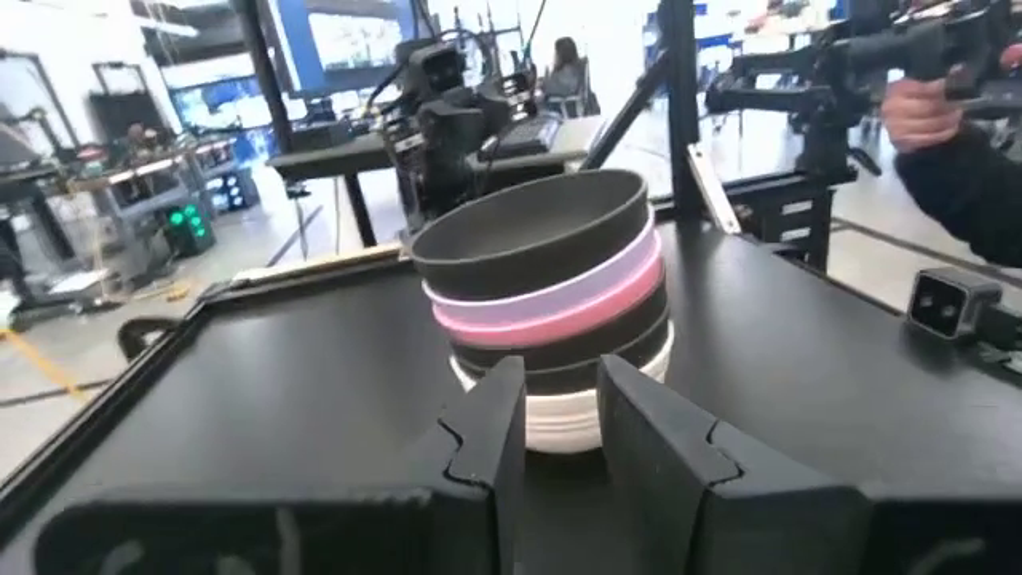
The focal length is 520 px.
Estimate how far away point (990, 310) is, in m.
0.37
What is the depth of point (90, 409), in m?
0.51
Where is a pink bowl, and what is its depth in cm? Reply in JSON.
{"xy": [598, 310], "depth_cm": 27.6}
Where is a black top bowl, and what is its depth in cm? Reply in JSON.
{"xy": [513, 254], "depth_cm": 25.5}
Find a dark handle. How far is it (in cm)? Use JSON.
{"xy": [139, 328], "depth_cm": 64.8}
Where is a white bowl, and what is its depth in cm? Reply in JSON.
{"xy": [562, 416], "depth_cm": 30.0}
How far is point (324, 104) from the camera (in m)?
1.20
